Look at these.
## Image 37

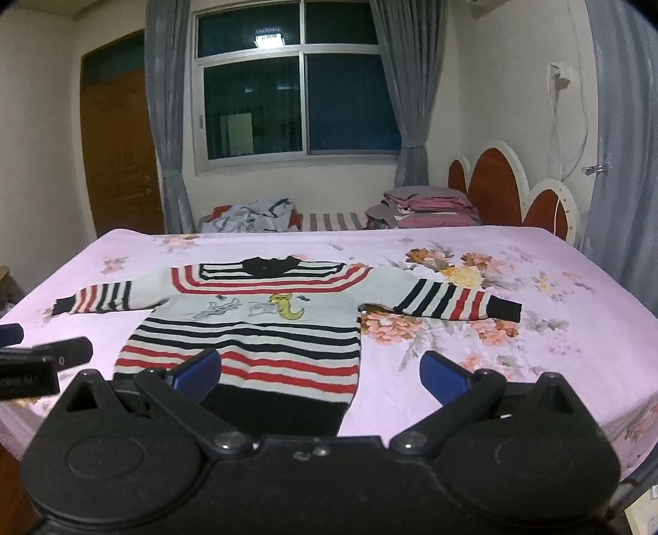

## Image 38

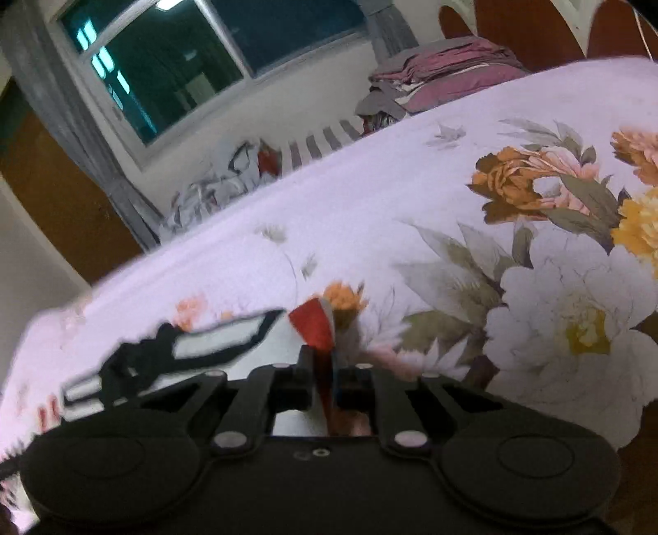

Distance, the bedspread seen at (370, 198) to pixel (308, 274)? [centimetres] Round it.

Approx. 10 cm

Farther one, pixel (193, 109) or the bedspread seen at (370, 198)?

Pixel (193, 109)

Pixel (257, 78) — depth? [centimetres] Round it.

Approx. 145 cm

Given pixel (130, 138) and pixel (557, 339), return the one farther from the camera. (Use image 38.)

Pixel (130, 138)

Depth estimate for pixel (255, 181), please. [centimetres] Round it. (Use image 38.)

Approx. 128 cm

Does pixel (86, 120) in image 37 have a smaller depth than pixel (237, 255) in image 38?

No

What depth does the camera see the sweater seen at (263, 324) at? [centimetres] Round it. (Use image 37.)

Approx. 56 cm

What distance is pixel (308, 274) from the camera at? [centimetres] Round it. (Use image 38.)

Approx. 26 cm

